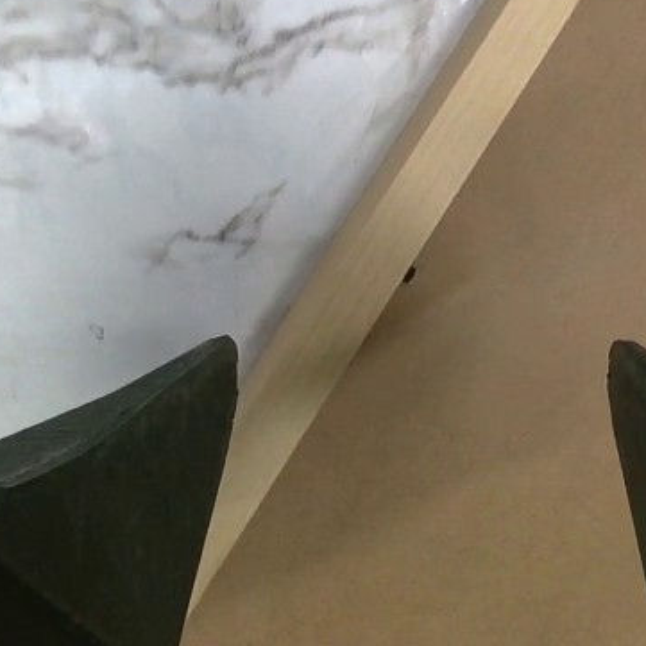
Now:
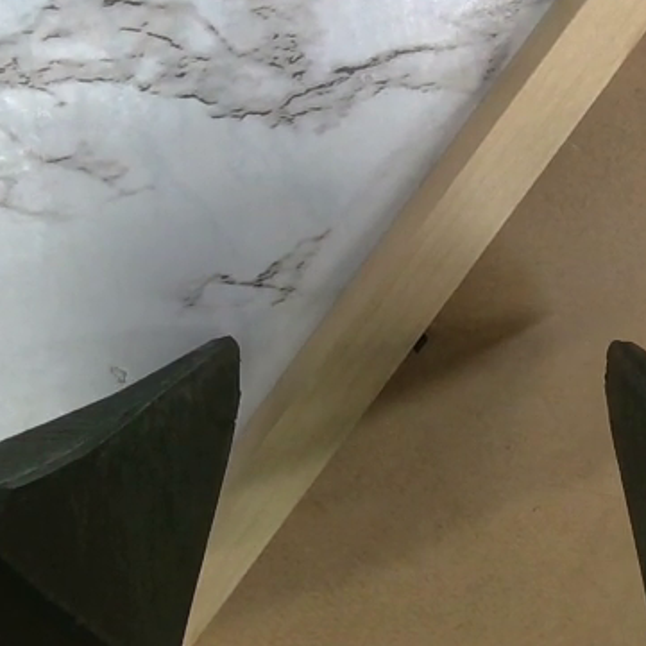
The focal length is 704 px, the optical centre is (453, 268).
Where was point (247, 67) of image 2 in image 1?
[195, 36]
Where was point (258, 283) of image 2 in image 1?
[221, 238]
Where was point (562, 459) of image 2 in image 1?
[522, 390]
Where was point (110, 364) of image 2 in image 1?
[88, 322]
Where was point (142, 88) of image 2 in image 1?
[99, 60]
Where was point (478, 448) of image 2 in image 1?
[441, 383]
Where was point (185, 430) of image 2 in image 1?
on the gripper
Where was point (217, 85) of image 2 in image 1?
[168, 53]
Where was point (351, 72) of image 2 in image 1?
[290, 36]
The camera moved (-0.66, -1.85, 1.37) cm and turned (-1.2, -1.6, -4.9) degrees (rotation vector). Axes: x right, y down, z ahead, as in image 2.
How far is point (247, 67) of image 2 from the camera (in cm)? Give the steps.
In image 1: (195, 36)
Lens distortion: small
Without the rotation = (195, 36) rotated by (1.2, 1.6, 4.9) degrees = (236, 1)
Parallax in y = 1 - 67 = -66 px
Pixels from centre = 1 - 268 = -267 px
Depth = (focal length · move down - pixels from centre · move ahead) / parallax = (704 · (-1.85) - (-267) · 1.37) / (-66) = (-1302.4 - (-365.79)) / (-66) = -936.61 / (-66) = 14.2 cm
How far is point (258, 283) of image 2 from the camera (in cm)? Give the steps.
In image 1: (221, 238)
Lens distortion: small
Without the rotation = (221, 238) rotated by (1.2, 1.6, 4.9) degrees = (246, 205)
Parallax in y = 205 - 283 = -78 px
Pixels from centre = 205 - 268 = -63 px
Depth = (focal length · move down - pixels from centre · move ahead) / parallax = (704 · (-1.85) - (-63) · 1.37) / (-78) = (-1302.4 - (-86.31)) / (-78) = -1216.09 / (-78) = 15.6 cm
